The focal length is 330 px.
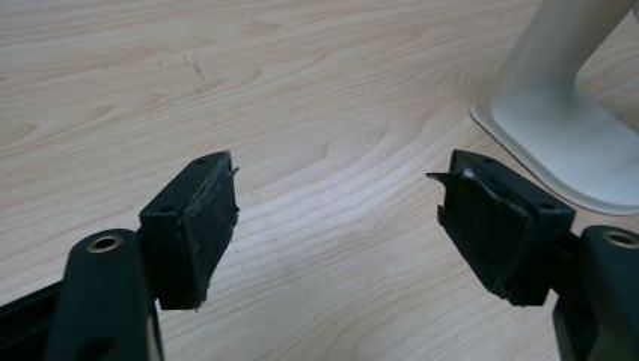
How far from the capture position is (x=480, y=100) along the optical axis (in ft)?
0.869

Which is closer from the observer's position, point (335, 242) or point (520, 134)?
point (335, 242)

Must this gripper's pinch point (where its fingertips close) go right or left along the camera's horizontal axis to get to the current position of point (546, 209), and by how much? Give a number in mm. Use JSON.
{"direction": "right", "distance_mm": 45}

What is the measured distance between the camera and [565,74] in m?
0.268

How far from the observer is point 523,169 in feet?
0.791

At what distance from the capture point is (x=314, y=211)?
206mm

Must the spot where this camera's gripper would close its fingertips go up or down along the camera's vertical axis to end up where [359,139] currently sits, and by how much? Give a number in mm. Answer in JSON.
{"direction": "up", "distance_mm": 27}

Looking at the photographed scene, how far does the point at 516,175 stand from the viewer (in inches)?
3.50

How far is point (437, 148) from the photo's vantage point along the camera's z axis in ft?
0.811

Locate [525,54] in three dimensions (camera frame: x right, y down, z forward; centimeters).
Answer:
(13.9, -8.6, 22.0)

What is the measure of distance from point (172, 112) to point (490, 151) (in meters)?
0.244

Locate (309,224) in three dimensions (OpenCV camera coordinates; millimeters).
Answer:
(-6, 27, 201)

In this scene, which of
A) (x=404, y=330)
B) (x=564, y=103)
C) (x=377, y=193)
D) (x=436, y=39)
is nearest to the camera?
(x=404, y=330)

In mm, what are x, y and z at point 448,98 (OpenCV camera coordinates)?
(112, -72, 283)

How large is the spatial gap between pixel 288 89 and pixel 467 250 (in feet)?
0.694

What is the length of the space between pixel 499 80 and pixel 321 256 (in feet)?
0.614

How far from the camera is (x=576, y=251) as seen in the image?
0.230 ft

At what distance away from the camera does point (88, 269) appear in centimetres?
6.2

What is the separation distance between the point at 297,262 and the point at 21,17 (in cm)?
34.1

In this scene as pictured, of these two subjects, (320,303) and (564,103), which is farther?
(564,103)

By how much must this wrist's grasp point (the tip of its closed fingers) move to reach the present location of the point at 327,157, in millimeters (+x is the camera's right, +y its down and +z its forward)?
(1, -12, 125)

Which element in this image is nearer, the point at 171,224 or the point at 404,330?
the point at 171,224

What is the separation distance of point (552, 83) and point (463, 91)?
6.7 cm

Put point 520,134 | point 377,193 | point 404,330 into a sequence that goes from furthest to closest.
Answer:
point 520,134 → point 377,193 → point 404,330

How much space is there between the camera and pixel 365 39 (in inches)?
12.76

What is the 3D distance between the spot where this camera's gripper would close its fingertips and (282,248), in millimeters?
97

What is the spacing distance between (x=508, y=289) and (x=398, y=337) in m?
0.103
